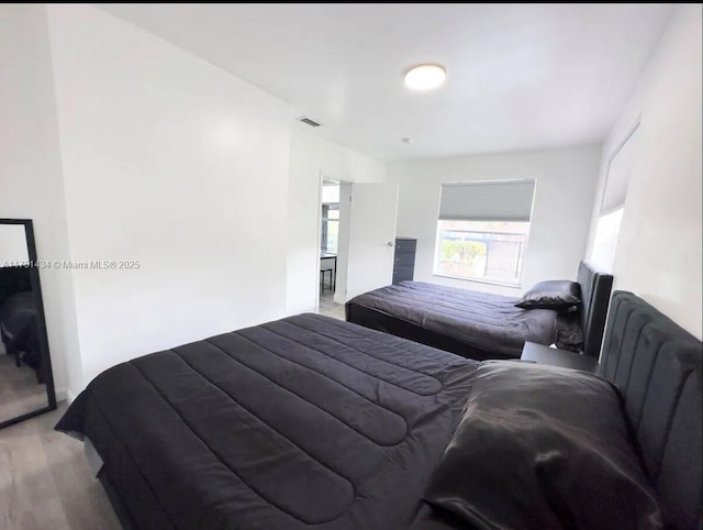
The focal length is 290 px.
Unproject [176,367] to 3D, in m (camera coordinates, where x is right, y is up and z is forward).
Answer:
(-0.82, -0.48, 1.36)

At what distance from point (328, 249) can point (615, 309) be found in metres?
5.38

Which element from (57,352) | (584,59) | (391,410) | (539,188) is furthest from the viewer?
(539,188)

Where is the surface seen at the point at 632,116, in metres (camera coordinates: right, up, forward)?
(1.74, 0.92, 1.80)

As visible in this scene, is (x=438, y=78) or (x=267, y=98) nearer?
(x=438, y=78)

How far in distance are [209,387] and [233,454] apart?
0.41 metres

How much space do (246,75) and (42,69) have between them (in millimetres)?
1141

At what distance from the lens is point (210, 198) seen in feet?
7.27

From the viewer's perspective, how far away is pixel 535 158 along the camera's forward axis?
365 centimetres

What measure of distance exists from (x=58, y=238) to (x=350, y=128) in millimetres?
2660

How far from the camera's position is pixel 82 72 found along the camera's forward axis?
5.08 feet

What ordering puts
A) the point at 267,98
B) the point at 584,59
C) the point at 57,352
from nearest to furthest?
the point at 584,59
the point at 57,352
the point at 267,98

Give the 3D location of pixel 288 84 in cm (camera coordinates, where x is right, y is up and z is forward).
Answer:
(-49, 140, 226)

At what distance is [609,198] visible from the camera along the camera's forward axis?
2391mm

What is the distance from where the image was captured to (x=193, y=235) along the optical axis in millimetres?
2162

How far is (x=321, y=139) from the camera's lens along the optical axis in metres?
3.70

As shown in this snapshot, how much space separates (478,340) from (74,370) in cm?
271

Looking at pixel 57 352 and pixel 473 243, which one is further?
pixel 473 243

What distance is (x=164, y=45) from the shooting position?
1.75 m

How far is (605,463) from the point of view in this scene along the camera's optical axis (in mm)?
647

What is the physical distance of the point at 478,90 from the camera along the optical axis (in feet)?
7.09

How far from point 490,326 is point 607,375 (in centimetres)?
94

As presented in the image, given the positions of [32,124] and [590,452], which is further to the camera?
[32,124]
